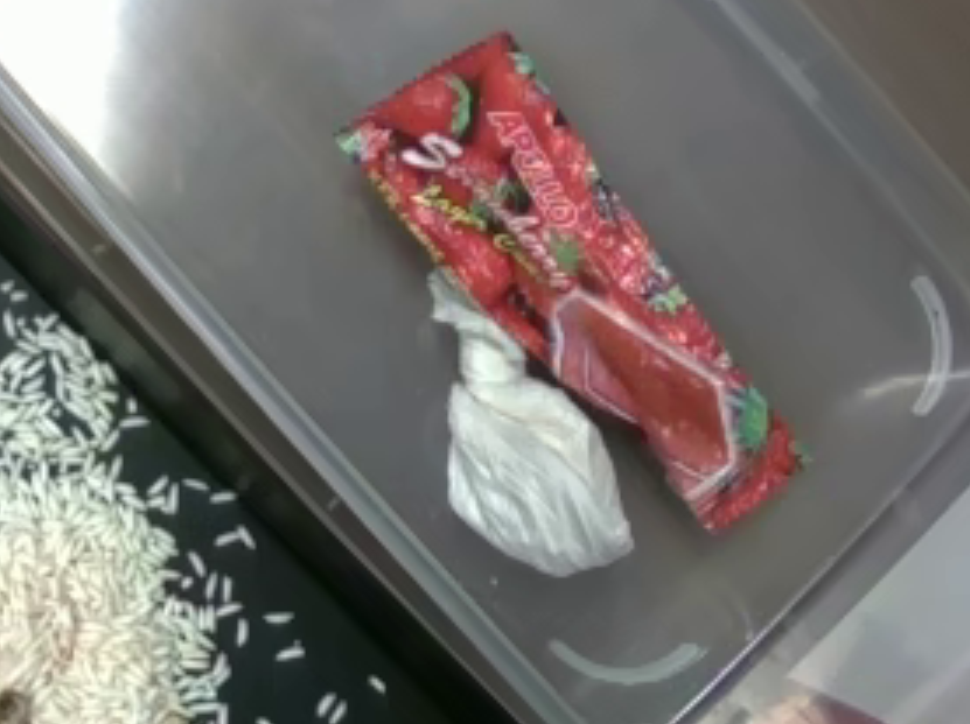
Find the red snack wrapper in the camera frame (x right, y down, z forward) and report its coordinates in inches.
(0.2, -1.9, 11.1)
